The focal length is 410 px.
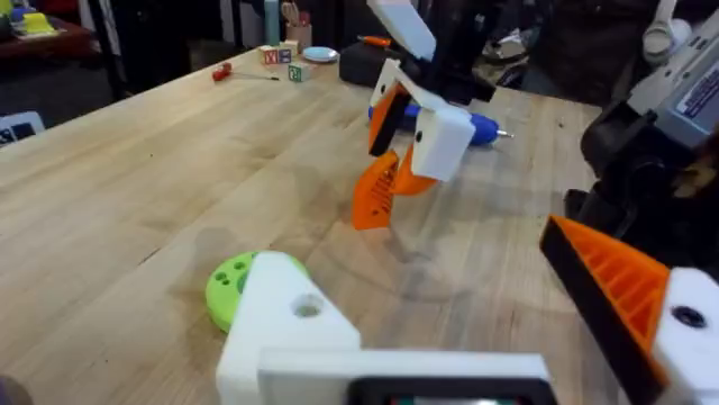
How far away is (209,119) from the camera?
654 millimetres

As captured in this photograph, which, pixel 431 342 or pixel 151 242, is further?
pixel 151 242

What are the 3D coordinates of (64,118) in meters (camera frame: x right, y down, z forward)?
(-1.792, -0.540, 2.511)

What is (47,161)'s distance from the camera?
0.519 m

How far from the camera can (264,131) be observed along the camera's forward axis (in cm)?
63.5

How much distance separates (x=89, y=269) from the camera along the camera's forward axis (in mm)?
379

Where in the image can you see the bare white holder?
[285, 326]

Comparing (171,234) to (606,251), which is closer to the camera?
(606,251)

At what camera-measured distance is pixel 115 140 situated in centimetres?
57.7

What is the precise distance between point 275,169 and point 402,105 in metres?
0.205

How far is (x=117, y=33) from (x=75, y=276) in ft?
8.307

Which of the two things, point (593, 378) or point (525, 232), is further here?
point (525, 232)

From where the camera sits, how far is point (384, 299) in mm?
378

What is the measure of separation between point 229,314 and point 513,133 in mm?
568

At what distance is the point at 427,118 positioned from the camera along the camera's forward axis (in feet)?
1.130

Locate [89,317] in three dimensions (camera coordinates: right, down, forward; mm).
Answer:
(-220, 91, 337)

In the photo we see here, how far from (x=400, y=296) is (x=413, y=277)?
3.0 centimetres

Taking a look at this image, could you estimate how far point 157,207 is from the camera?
18.16 inches
